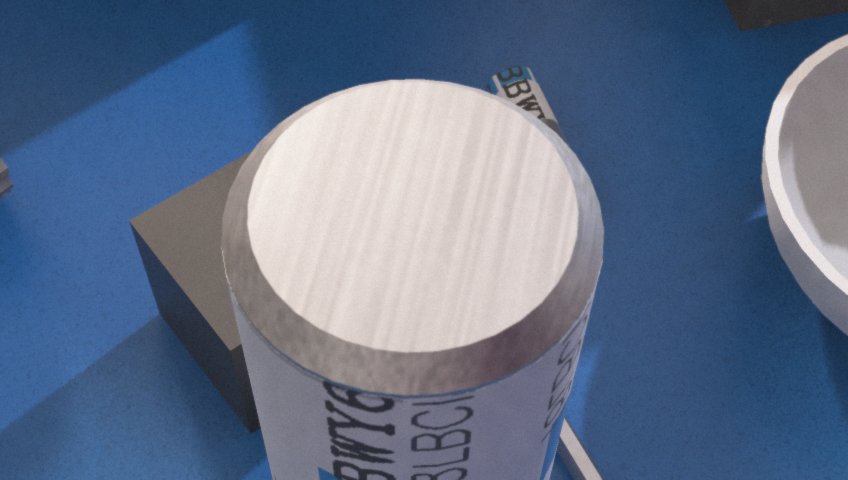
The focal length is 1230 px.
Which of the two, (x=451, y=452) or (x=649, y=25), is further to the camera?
(x=649, y=25)

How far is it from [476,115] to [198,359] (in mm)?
146

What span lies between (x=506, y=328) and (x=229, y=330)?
0.118 metres

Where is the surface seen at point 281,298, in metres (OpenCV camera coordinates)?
(-0.018, 0.008, 0.159)

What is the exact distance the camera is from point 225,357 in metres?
0.268

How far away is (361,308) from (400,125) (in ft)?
0.101

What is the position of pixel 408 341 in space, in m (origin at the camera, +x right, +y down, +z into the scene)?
(-0.002, 0.013, 0.155)

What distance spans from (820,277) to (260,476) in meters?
0.136

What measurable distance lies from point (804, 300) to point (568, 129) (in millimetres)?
80

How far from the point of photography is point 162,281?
28.3 cm

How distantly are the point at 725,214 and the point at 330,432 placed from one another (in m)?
0.189

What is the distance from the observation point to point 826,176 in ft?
1.073

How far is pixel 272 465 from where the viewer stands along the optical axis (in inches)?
8.27

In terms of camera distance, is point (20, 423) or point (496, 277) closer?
point (496, 277)

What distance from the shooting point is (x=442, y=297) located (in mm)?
159

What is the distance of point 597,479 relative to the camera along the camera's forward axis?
282 mm

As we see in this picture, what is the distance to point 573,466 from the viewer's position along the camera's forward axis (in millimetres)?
285

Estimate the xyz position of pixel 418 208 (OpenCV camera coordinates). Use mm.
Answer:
(-1, -4, 167)

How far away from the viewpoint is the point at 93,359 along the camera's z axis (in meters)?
0.304

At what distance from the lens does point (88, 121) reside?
0.347 metres

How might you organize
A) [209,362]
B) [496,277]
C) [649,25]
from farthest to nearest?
[649,25], [209,362], [496,277]

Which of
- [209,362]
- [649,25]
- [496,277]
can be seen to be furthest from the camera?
[649,25]
